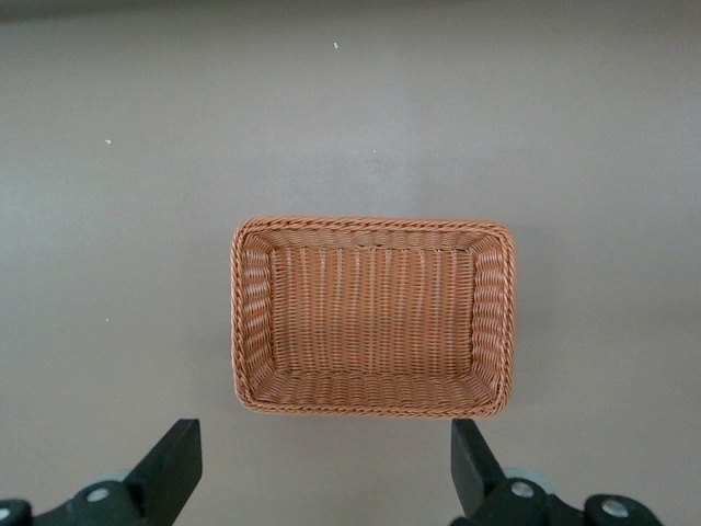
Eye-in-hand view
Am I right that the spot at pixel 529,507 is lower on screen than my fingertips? yes
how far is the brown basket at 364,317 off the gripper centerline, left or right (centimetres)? 2.3 to the right
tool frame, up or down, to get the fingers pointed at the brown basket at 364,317 down
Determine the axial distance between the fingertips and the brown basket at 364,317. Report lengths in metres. 0.404
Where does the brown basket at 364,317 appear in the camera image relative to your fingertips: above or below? above
